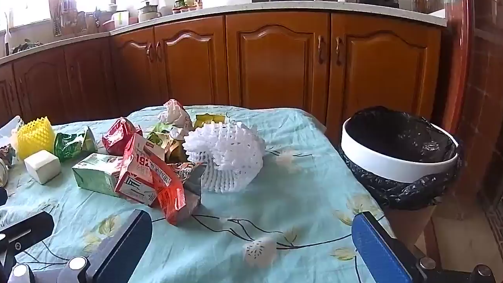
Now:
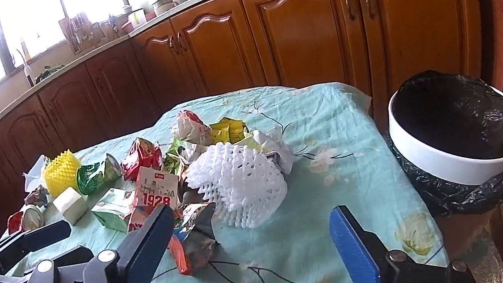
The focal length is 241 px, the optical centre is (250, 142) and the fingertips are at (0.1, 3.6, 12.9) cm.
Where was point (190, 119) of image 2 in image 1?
[179, 107]
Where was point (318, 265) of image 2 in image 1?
[287, 221]
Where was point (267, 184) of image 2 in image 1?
[252, 156]
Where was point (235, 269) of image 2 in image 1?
[216, 222]
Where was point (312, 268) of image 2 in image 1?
[282, 223]
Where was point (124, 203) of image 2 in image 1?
[109, 165]
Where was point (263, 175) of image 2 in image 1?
[249, 148]
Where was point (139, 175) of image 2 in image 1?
[135, 139]
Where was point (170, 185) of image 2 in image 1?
[158, 153]
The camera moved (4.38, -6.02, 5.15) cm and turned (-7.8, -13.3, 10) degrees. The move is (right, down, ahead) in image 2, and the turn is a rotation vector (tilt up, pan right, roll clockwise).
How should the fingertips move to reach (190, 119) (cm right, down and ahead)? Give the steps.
Match in image 1: (179, 107)
Lens distortion: small
Without the rotation = (179, 107) rotated by (7.8, 13.3, -10) degrees = (228, 83)
Disparity in x = 228 - 190 = 38 px
Pixels from centre = 228 - 250 = -22 px
Depth = (focal length * move right - pixels from centre * move ahead) / disparity = (241 * 4.38 - (-22) * 5.15) / 38 = (1055.58 - (-113.3)) / 38 = 1168.88 / 38 = 30.8 cm
Right of the camera ~ -7.9 cm
Down from the camera ~ -3.1 cm
Offset = (right, down, depth) - fingertips = (-7.9, -3.1, 30.8) - (0.1, 3.6, 12.9) = (-8.0, -6.7, 17.9) cm
Between the fingers? no
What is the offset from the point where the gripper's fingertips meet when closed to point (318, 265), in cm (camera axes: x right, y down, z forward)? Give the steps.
Match in image 1: (287, 221)
Lens distortion: too large to triangulate
Depth by eye ~ 16.2 cm
Right of the camera ~ 5.2 cm
Down from the camera ~ 9.4 cm
Offset = (right, down, depth) - fingertips = (5.2, 9.4, 16.2) - (0.1, 3.6, 12.9) = (5.1, 5.8, 3.3) cm
Between the fingers? no
